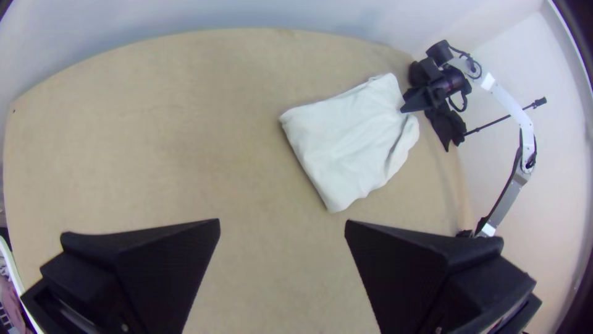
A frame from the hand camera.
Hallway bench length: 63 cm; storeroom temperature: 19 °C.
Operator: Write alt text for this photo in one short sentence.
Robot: A white cloth lies on a tan tabletop near a robot arm, seen from above an open black gripper.
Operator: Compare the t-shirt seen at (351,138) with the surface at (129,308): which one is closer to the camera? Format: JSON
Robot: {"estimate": "surface at (129,308)"}
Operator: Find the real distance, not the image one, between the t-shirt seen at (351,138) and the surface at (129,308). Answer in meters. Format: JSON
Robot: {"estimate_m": 0.360}
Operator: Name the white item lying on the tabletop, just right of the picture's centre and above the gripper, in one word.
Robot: Cloth
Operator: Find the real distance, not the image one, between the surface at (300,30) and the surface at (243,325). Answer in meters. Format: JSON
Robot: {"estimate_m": 0.548}
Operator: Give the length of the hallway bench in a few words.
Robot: 63 cm
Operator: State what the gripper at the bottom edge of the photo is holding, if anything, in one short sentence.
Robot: The gripper at the bottom isn't holding anything.
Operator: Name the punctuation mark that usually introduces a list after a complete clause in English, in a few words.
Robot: The colon
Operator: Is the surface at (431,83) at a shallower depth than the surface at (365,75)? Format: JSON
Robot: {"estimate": true}
